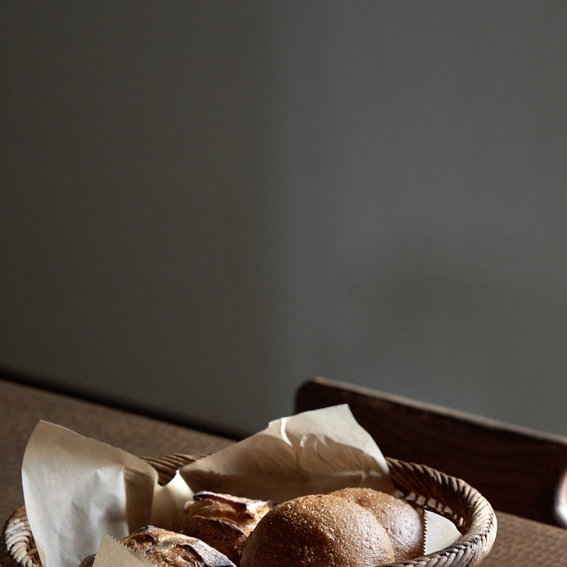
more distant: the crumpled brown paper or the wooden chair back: wooden chair back
